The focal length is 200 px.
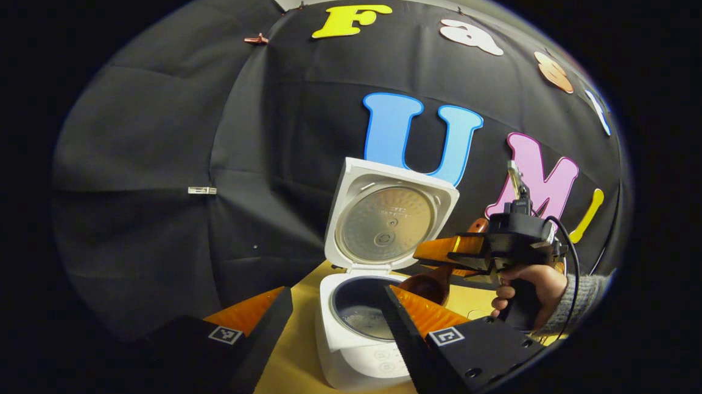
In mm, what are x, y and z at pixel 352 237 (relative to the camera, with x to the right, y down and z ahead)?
(4, 86, 358)

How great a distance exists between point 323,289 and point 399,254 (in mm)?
189

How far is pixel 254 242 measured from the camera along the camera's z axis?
647 millimetres

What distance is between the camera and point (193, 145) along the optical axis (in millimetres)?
421

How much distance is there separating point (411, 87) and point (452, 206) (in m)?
0.379

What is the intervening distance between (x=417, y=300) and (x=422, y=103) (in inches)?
20.70

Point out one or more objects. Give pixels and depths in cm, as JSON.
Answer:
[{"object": "white rice cooker", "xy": [370, 320], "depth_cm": 35.4}]

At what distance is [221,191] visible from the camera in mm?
540

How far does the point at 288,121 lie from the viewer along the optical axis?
1.841ft

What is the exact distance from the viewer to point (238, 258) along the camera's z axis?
2.007 ft

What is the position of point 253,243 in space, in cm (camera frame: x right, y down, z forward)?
(-36.4, 19.7, 64.7)

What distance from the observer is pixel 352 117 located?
20.17 inches

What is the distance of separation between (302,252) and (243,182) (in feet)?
1.217

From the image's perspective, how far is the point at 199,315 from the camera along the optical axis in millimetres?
447

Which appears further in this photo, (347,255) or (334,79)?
(334,79)

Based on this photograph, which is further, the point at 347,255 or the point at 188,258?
the point at 188,258

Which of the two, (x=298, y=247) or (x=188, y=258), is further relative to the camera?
(x=298, y=247)

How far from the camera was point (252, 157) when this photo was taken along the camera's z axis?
58.7 cm
